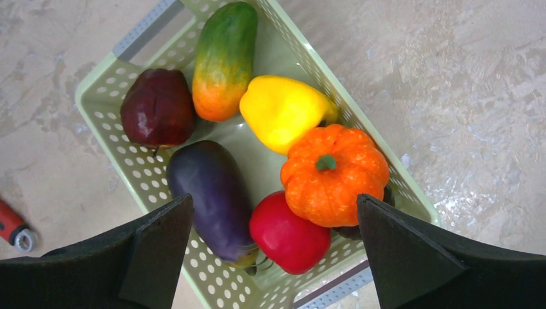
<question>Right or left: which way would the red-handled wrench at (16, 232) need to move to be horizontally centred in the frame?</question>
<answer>right</answer>
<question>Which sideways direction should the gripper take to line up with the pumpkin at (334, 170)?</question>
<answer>right</answer>
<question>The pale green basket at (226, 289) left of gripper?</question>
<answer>yes</answer>
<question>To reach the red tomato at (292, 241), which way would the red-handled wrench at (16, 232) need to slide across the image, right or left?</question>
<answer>right</answer>
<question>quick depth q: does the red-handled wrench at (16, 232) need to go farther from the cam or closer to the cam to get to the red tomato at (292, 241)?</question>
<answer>closer</answer>
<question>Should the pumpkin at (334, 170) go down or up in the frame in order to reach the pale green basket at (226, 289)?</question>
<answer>down</answer>
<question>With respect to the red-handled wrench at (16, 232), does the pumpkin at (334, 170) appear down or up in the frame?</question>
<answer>up</answer>
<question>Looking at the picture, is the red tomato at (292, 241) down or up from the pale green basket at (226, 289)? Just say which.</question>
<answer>up</answer>
